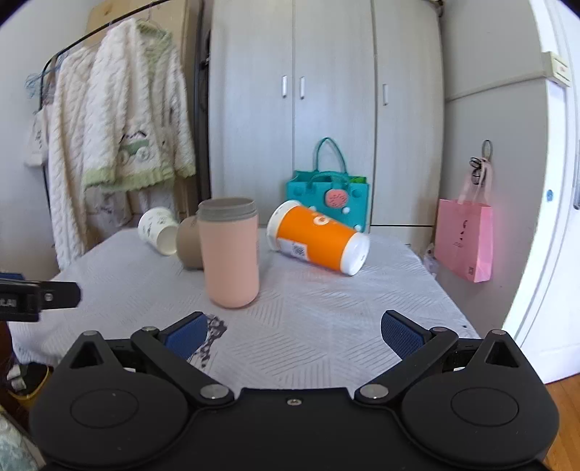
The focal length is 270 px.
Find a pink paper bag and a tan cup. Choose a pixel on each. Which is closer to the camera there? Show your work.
Pink paper bag: pixel (465, 241), depth ≈ 82.5 cm
Tan cup: pixel (188, 242), depth ≈ 34.5 cm
Compare the depths: 34.5 < 82.5
Closer: tan cup
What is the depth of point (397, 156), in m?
1.075
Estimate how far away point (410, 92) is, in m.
0.958
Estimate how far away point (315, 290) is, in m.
0.338
